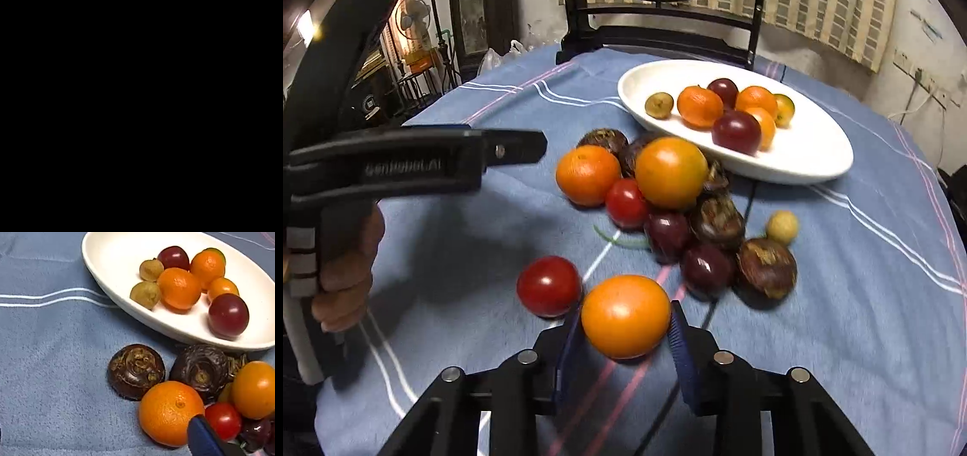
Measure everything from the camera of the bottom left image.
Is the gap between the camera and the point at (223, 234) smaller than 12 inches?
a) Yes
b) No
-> b
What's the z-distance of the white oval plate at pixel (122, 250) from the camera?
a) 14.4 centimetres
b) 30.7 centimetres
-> b
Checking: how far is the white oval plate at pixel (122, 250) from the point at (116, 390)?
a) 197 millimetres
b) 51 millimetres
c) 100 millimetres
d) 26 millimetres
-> a
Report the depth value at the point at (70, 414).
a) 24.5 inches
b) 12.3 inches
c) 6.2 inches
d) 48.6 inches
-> c
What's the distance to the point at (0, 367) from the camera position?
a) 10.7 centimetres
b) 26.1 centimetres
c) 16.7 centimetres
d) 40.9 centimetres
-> c
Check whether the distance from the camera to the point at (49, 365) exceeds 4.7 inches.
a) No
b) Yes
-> b
